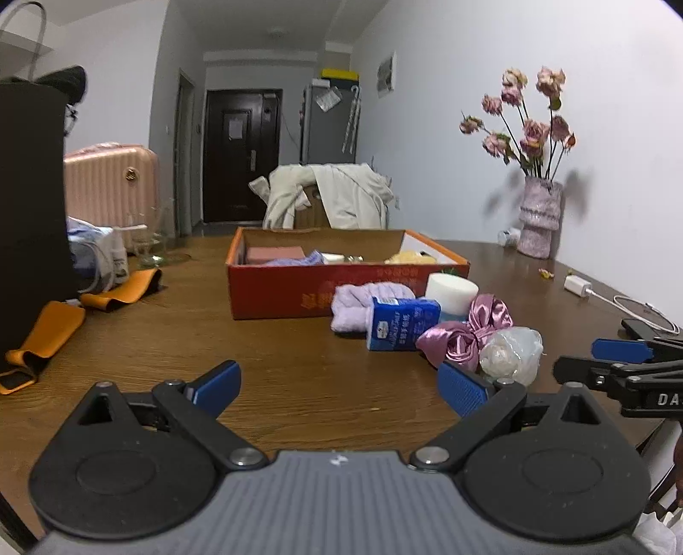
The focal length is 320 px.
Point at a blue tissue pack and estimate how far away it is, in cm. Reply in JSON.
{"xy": [399, 320], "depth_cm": 32.1}
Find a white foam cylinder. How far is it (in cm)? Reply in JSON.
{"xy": [453, 291], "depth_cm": 33.6}
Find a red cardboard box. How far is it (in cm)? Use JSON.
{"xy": [261, 291], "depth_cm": 36.9}
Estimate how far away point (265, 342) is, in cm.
33.7
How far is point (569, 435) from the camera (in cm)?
5.2
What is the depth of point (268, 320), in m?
0.384
